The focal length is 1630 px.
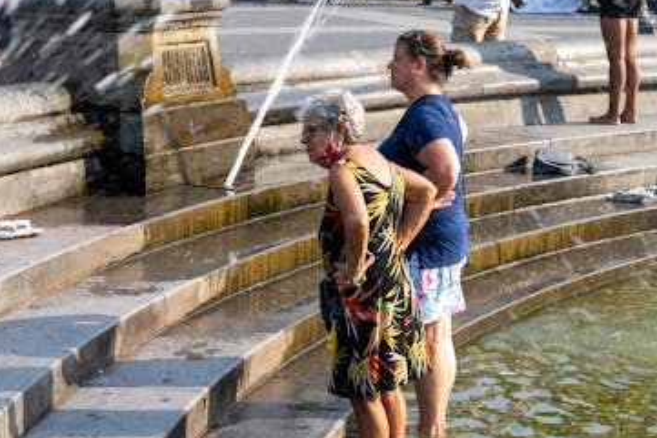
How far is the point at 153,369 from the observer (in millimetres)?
7182

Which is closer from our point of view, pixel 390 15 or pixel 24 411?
pixel 24 411

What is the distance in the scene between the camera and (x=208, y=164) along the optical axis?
32.6 ft

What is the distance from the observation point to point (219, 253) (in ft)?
28.9

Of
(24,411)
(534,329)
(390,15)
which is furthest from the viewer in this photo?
(390,15)

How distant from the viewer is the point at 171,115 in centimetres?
965

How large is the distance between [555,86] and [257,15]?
10400 millimetres

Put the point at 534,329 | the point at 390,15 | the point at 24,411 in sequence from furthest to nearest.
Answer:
the point at 390,15 → the point at 534,329 → the point at 24,411

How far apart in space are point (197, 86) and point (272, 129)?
1001 millimetres

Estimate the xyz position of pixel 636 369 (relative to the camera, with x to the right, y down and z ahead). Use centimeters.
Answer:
(160, 79, 841)

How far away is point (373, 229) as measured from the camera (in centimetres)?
609

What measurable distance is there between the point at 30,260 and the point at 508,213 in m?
4.40

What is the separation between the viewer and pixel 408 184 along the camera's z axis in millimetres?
6350

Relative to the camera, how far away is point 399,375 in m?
6.28

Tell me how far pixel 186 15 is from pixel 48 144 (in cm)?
126

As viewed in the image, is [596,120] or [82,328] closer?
[82,328]

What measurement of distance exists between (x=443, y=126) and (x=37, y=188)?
10.4ft

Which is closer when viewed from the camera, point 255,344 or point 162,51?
point 255,344

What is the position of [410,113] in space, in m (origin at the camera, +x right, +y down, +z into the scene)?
(0.33, -0.43, 6.62)

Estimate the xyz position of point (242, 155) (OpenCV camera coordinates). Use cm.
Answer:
(-53, -39, 1009)

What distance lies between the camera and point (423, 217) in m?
6.36

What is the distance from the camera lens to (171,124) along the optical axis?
963 cm

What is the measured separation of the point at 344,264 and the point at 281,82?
17.8 ft
